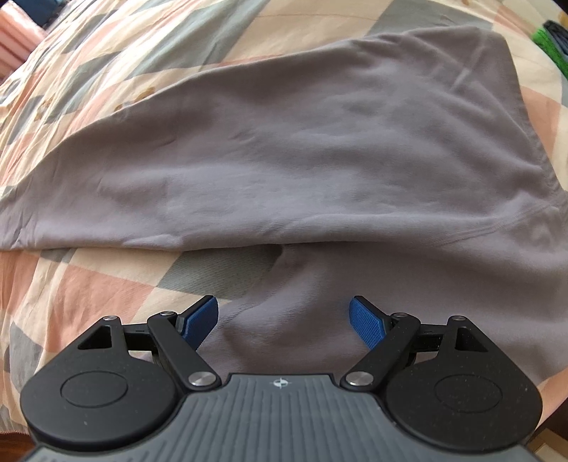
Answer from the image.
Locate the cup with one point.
I don't see the cup anywhere in the frame.

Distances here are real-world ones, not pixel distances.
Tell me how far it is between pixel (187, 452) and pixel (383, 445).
3.7cm

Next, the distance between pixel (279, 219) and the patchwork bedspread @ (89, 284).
19.3cm

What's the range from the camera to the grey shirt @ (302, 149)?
18.5cm

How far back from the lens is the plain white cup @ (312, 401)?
I can't find the plain white cup in this picture.

